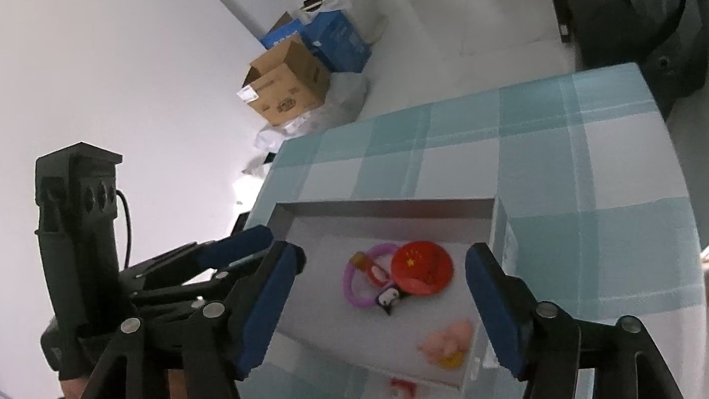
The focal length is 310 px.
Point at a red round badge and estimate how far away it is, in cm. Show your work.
Pixel: (422, 269)
Edge pixels: (390, 268), (453, 268)
Size in the image = 453 - 390 = 63 px
Real size: about 4.2 cm
Depth = focal length * real size / size in the image = 310 * 4.2 / 63 = 20.7 cm
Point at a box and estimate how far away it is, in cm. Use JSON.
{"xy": [285, 82], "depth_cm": 98.3}
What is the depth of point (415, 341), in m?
0.180
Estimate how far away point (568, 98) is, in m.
0.223
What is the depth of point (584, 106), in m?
0.210
